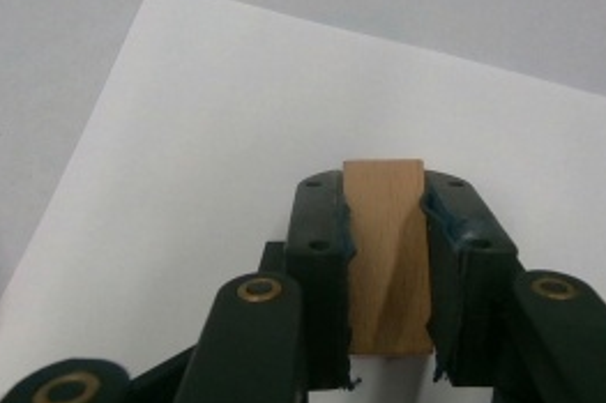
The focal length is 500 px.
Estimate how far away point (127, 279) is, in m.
0.11
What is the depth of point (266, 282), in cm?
7.8
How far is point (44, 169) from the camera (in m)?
0.12
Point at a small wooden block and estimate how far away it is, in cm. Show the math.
Pixel: (390, 254)
Edge pixels: (385, 159), (390, 354)
Size in pixels = √((390 - 385)² + (354 - 159)²) = 195 px
Real size ≈ 3.9 cm
Distance = focal length × real size / size in pixels = 500 × 3.9 / 195 = 10.0 cm
